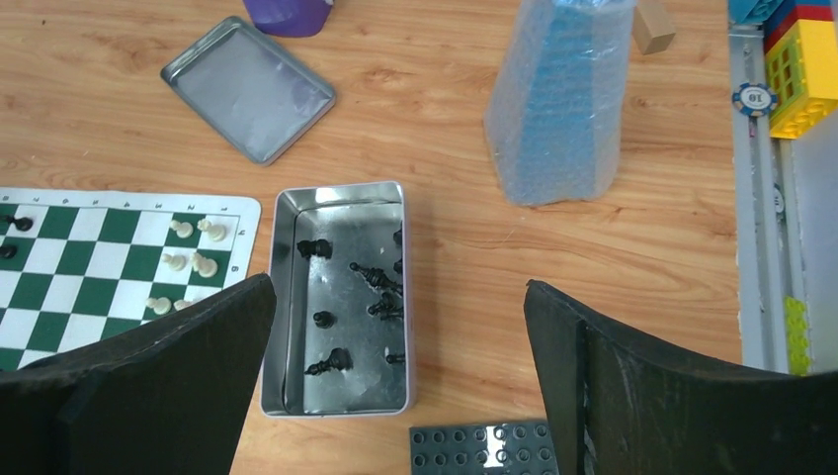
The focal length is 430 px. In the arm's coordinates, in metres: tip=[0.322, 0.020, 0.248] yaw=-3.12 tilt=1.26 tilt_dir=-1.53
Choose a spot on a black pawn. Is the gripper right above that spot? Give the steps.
Black pawn: at (339, 361)
Going straight down, the gripper lands at: (432, 356)
Error right in the image ≈ -0.079 m
Error up in the image ≈ -0.004 m
Image right, in the arm's axes = (cos(yaw), sin(yaw)) = (cos(-3.12), sin(-3.12)) = (-1.000, -0.022)
Image up, in the arm's axes = (-sin(yaw), cos(yaw)) = (0.022, -1.000)
Move = error right × image right + error up × image up = -0.079 × (-1.000, -0.022) + (-0.004) × (0.022, -1.000) = (0.079, 0.006) m
Target = tip + move = (0.322, 0.020) + (0.079, 0.006) = (0.401, 0.026) m
Distance to move = √(0.079² + 0.006²) = 0.079 m
Lined up (within 0.02 m)? 0.079 ≥ 0.02, so no
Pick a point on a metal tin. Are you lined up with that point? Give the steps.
Metal tin: at (239, 79)
Going straight down, the gripper lands at: (432, 356)
Error right in the image ≈ -0.216 m
Error up in the image ≈ 0.311 m
Image right, in the arm's axes = (cos(yaw), sin(yaw)) = (cos(-3.12), sin(-3.12)) = (-1.000, -0.022)
Image up, in the arm's axes = (-sin(yaw), cos(yaw)) = (0.022, -1.000)
Move = error right × image right + error up × image up = -0.216 × (-1.000, -0.022) + 0.311 × (0.022, -1.000) = (0.223, -0.306) m
Target = tip + move = (0.322, 0.020) + (0.223, -0.306) = (0.545, -0.286) m
Distance to move = √(0.223² + (-0.306)²) = 0.379 m
Lined up (within 0.02 m)? 0.379 ≥ 0.02, so no
